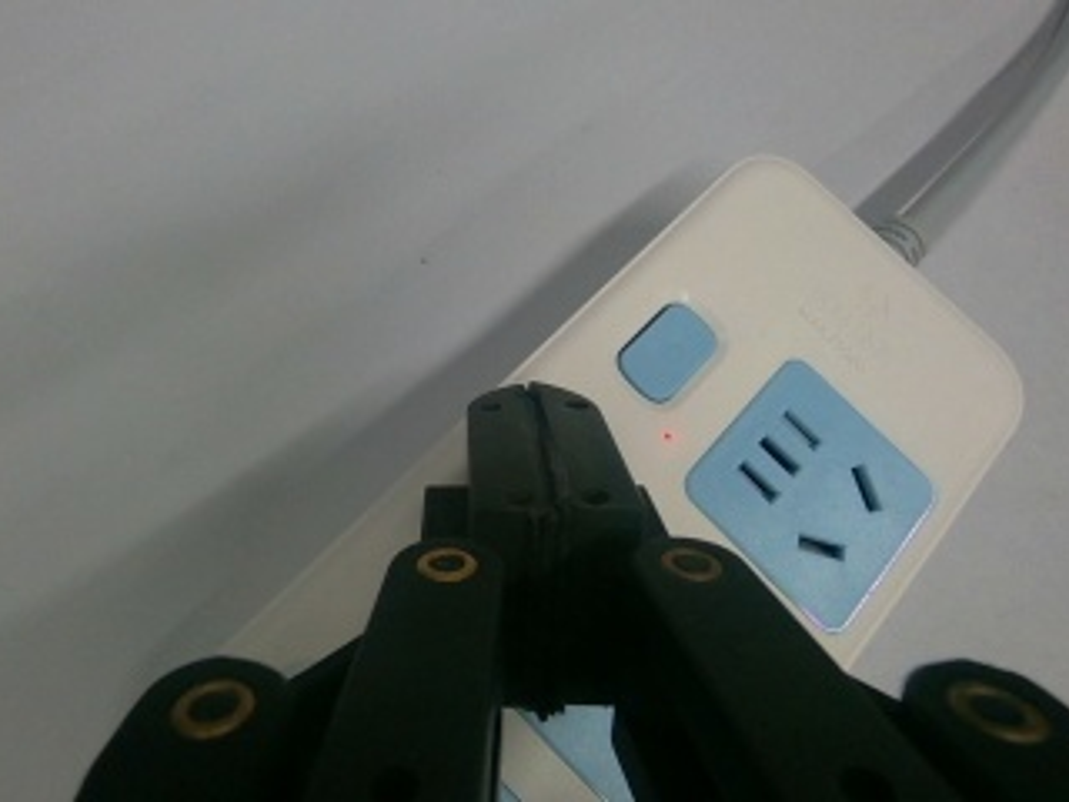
Prompt: Please determine how far apart the blue switch at x=666, y=355 and the power strip at x=803, y=392 are. Answer in inches. A rough figure will do.
Response: The power strip at x=803, y=392 lies at a distance from the blue switch at x=666, y=355 of about 1 inch.

Prompt: For a 0.9 inches opening, is the blue switch at x=666, y=355 narrow enough? True or false?
Response: True.

